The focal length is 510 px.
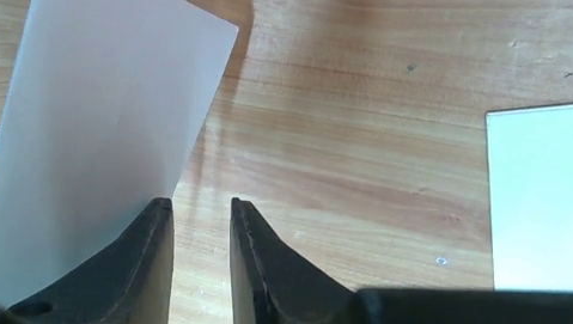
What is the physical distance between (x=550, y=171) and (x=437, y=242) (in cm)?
3.8

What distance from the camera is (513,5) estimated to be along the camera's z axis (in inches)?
5.48

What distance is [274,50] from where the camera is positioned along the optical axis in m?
0.155

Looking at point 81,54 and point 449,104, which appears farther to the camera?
point 449,104

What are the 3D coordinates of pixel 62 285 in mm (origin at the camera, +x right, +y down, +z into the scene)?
(-37, 20, 80)

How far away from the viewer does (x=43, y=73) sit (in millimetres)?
98

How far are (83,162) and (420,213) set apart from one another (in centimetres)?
10.5

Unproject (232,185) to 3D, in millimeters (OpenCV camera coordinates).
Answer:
(-19, 8, 178)

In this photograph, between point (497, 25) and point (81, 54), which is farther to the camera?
point (497, 25)

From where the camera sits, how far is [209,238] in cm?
19.0

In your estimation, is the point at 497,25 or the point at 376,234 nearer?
the point at 497,25

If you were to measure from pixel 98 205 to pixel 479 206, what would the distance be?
111mm

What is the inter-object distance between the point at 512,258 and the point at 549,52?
0.064 m

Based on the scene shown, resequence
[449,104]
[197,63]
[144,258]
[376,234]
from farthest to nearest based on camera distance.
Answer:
[376,234] > [449,104] > [197,63] > [144,258]

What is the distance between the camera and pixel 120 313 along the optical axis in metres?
0.069

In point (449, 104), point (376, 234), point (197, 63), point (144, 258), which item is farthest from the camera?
point (376, 234)

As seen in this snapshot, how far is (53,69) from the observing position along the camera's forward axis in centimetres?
9.9

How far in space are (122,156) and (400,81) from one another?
0.266 feet

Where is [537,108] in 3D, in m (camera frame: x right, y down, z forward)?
(0.066, -0.014, 0.148)

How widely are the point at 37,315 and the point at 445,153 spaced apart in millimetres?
124

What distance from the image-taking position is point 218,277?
198 millimetres

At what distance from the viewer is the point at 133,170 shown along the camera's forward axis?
0.411ft

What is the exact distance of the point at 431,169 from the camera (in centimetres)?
16.2
